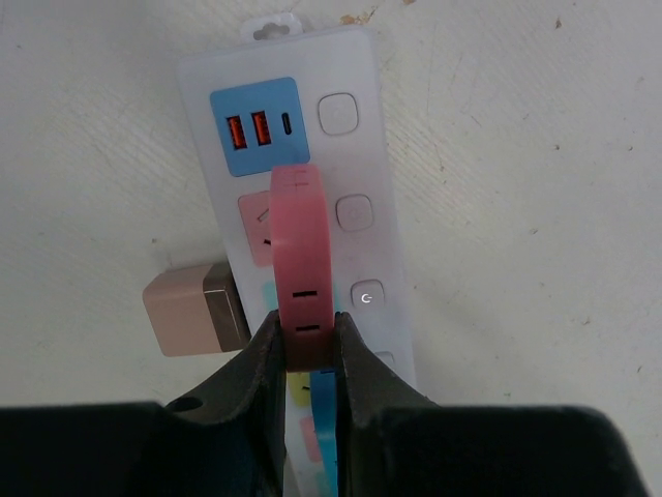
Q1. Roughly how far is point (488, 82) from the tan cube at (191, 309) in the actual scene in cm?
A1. 17.9

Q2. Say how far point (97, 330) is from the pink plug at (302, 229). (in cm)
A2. 17.6

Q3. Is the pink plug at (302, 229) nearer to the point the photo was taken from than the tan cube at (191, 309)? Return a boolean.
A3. true

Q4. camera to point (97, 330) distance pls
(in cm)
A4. 22.5

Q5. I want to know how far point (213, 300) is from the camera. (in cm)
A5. 18.8

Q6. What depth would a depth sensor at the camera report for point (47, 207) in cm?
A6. 19.9

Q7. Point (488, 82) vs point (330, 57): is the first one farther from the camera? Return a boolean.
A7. true

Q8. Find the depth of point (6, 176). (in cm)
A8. 19.3

